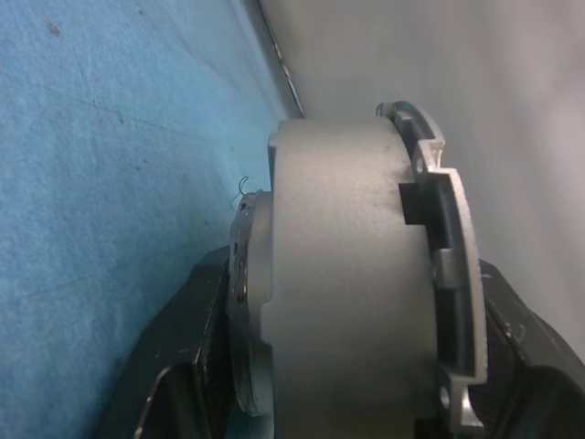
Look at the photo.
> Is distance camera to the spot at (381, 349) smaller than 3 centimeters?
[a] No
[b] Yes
a
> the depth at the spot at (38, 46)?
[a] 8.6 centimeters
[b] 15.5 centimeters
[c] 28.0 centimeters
a
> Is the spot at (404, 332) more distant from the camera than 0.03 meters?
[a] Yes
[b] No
a
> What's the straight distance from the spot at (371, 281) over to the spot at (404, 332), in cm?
1.1 centimeters
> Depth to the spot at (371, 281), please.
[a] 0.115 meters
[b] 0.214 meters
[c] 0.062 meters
c
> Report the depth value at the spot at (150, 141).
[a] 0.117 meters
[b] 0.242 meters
a
